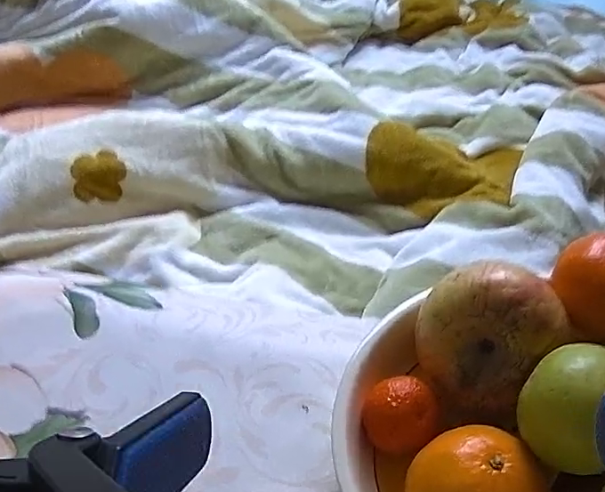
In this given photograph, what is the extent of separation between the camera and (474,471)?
23.2cm

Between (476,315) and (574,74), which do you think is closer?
(476,315)

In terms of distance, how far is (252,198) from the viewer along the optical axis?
709 millimetres

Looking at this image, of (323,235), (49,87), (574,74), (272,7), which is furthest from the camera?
(272,7)

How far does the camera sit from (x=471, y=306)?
27.3cm

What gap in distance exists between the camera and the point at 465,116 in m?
0.83

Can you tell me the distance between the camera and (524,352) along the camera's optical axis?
10.29 inches

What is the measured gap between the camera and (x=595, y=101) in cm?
77.7

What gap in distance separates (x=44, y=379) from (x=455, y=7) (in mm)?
941

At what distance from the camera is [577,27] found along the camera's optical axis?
40.97 inches

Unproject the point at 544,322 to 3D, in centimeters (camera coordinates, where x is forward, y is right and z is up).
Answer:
(26.4, 10.1, -3.2)

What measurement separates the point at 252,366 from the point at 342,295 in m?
0.28

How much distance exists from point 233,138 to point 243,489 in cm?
49.8

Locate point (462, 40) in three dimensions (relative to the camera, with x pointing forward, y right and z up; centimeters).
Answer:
(97.9, 24.2, 32.2)

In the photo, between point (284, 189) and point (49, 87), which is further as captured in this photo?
point (49, 87)

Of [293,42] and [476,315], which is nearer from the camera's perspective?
[476,315]

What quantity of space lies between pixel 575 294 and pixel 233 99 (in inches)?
23.91

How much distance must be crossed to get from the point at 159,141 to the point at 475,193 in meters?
0.34

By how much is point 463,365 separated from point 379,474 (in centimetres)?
6.0

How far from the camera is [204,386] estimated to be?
0.33 m

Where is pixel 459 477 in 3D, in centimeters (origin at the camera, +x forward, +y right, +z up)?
(23.3, 5.7, -8.7)

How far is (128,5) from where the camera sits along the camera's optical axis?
2.670ft

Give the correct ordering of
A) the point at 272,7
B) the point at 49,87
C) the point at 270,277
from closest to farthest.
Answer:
the point at 270,277 → the point at 49,87 → the point at 272,7
